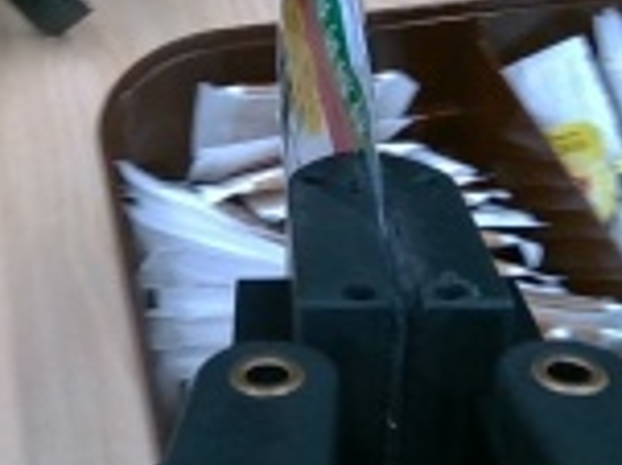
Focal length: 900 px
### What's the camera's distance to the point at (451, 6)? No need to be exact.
~28 cm

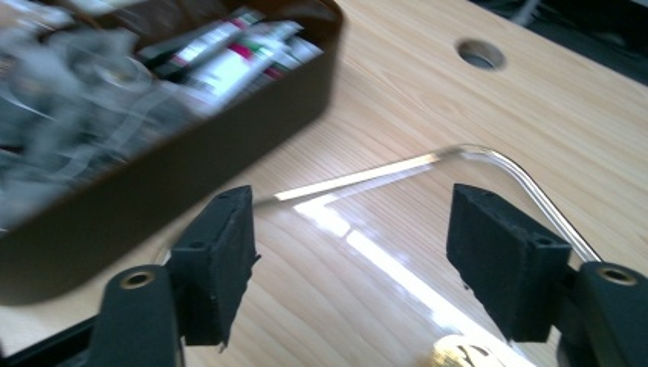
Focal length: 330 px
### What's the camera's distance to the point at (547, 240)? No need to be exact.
~7 cm

